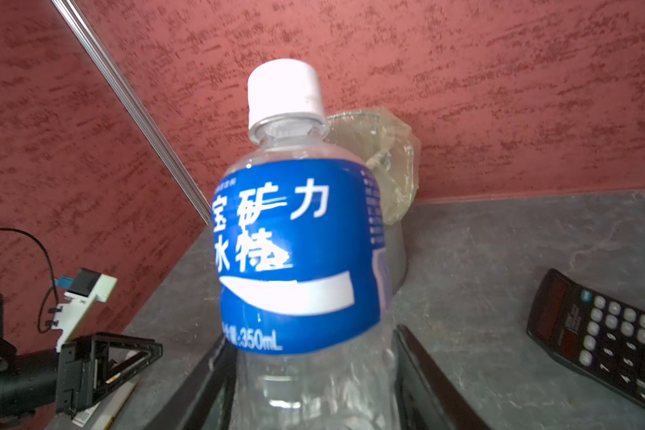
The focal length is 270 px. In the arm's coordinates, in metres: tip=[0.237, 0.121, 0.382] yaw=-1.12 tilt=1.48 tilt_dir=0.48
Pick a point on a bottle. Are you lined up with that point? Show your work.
Bottle: at (296, 206)
Going straight down, the gripper lands at: (308, 342)
Offset right in the picture ≈ 0.015 m (as if seen from straight overhead; perspective puts the point's pixel left of the landing spot)
Offset up in the picture ≈ 0.006 m
Picture right, in the arm's axes = (cos(yaw), sin(yaw)) = (cos(-1.12), sin(-1.12)) = (0.436, -0.900)
Picture up, in the arm's axes = (-sin(yaw), cos(yaw)) = (0.900, 0.436)
Move = offset right × picture right + offset up × picture up = 0.015 × (0.436, -0.900) + 0.006 × (0.900, 0.436) = (0.012, -0.011) m
Goal = tip + move = (0.237, 0.121) + (0.012, -0.011) = (0.249, 0.110) m
Length of the move = √(0.012² + (-0.011)²) = 0.016 m
Lined up (within 0.02 m)? 0.016 < 0.02, so yes
